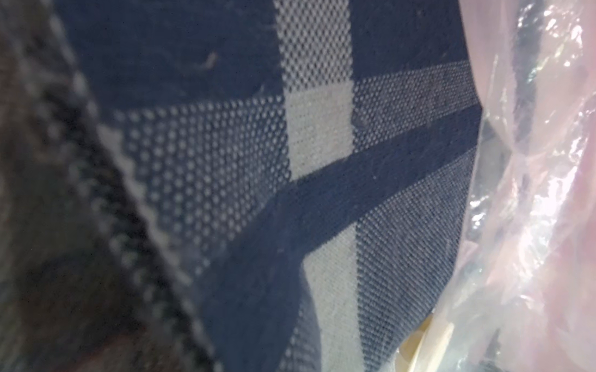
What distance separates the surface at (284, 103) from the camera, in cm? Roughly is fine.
9
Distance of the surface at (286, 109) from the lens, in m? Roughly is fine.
0.09
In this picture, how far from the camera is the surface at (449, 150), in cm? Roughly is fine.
16
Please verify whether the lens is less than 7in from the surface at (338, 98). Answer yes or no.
yes
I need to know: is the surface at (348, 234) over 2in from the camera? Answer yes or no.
yes
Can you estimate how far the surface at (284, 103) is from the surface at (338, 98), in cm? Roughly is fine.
2
